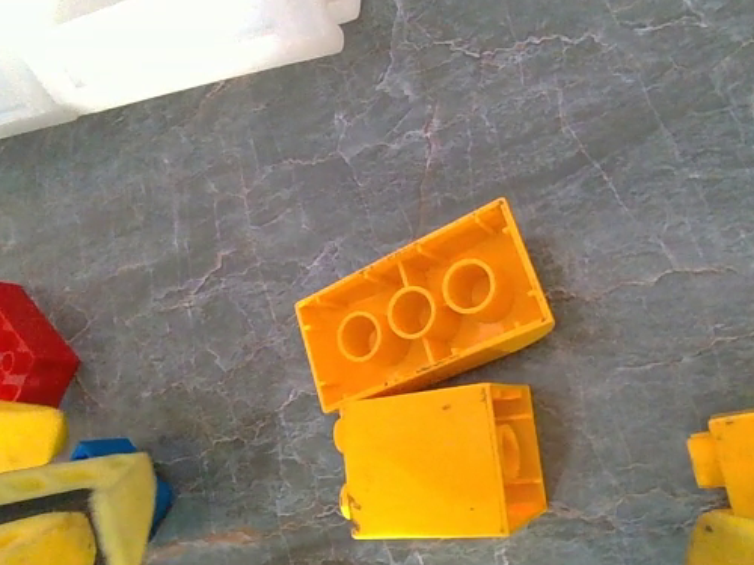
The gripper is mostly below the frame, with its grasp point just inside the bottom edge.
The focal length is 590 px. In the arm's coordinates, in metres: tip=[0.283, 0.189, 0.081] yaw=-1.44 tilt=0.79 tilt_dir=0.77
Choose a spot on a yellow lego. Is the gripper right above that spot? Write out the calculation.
Yellow lego: pixel (454, 302)
Where the gripper would land: (476, 510)
Gap right in the picture: about -0.008 m
Gap up in the picture: about 0.046 m
Picture right, in the arm's axes = (cos(yaw), sin(yaw)) = (cos(-1.44), sin(-1.44)) = (0.130, -0.991)
Picture up, in the arm's axes = (-sin(yaw), cos(yaw)) = (0.991, 0.130)
Move = gap right * picture right + gap up * picture up = -0.008 * (0.130, -0.991) + 0.046 * (0.991, 0.130) = (0.045, 0.014) m
Target = tip + move = (0.283, 0.189) + (0.045, 0.014) = (0.328, 0.203) m
Distance to move = sqrt(0.045^2 + 0.014^2) = 0.047 m
Lined up (within 0.02 m)? 0.047 >= 0.02, so no
